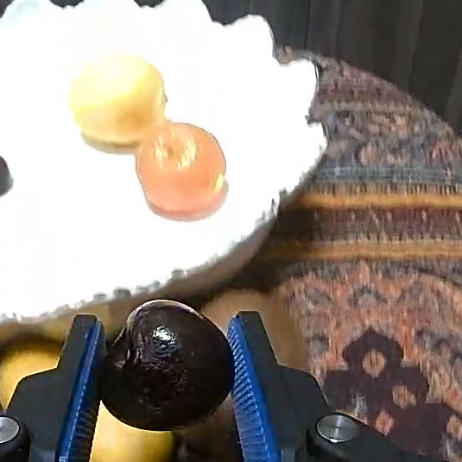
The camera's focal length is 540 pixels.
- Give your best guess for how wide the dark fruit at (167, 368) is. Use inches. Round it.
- It measures about 1 inch.
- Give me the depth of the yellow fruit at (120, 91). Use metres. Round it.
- I'd estimate 0.30 metres.
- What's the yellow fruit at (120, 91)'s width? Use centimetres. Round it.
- I'd estimate 6 centimetres.
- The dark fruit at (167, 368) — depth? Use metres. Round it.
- Estimated at 0.10 metres.
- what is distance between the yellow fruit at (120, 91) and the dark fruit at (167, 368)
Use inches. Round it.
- Looks like 9 inches.
